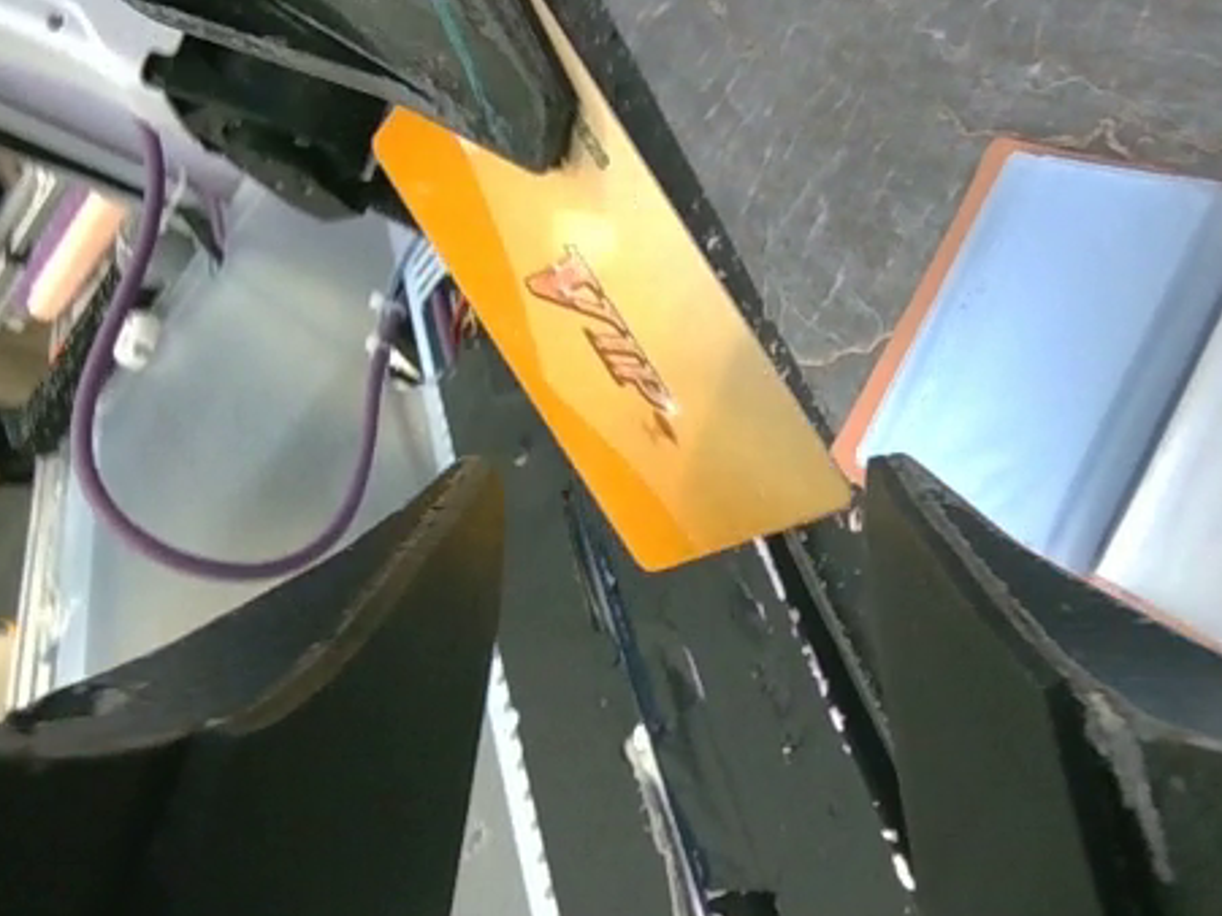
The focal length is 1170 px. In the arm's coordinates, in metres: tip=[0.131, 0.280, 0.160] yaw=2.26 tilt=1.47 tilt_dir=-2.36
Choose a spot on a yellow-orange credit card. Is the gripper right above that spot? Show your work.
Yellow-orange credit card: at (583, 272)
Where the gripper would land: (793, 524)
Error right in the image ~ -0.015 m
Error up in the image ~ 0.036 m
Image right, in the arm's axes = (cos(yaw), sin(yaw)) = (cos(2.26), sin(2.26)) = (-0.636, 0.772)
Image up, in the arm's axes = (-sin(yaw), cos(yaw)) = (-0.772, -0.636)
Move = error right * image right + error up * image up = -0.015 * (-0.636, 0.772) + 0.036 * (-0.772, -0.636) = (-0.018, -0.034) m
New position = tip + move = (0.131, 0.280) + (-0.018, -0.034) = (0.113, 0.246) m
Distance to move = sqrt((-0.018)**2 + (-0.034)**2) = 0.038 m
Lined up (within 0.02 m)? 0.038 >= 0.02, so no
